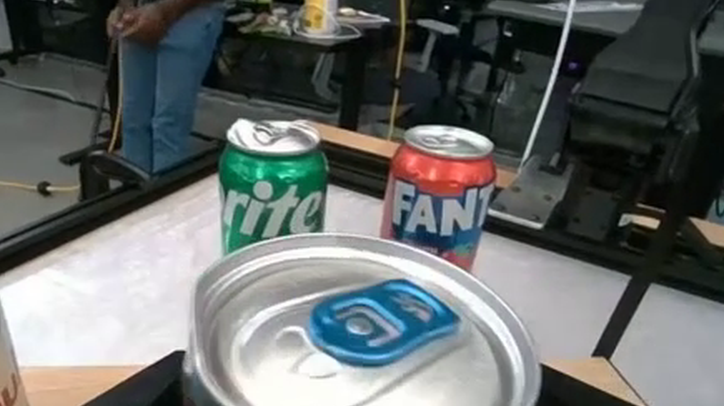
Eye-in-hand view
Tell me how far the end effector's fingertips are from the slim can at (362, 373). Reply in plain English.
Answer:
The slim can at (362, 373) is 0.031 m away.
